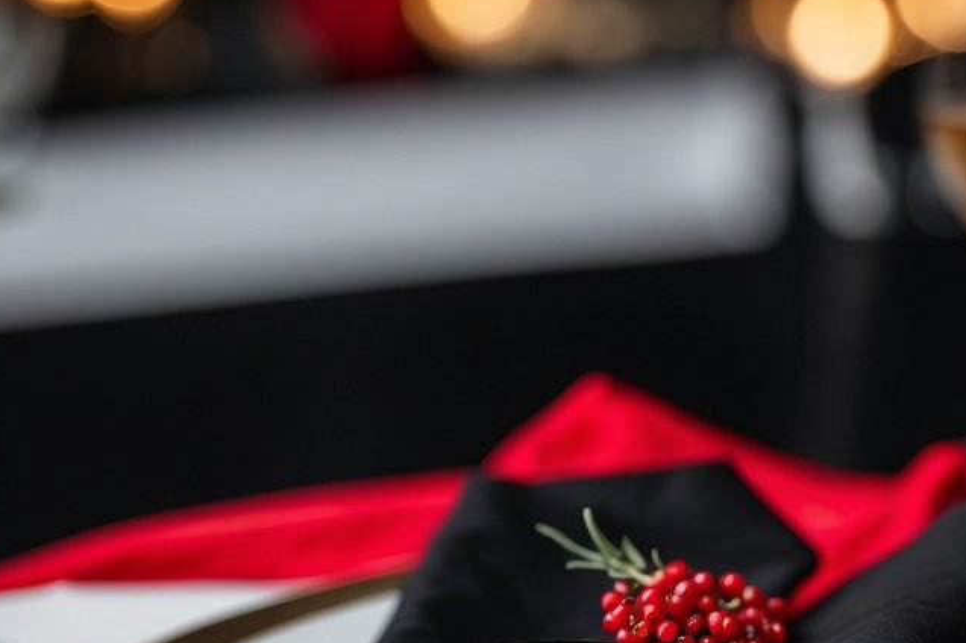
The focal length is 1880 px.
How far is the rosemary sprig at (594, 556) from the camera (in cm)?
74.4
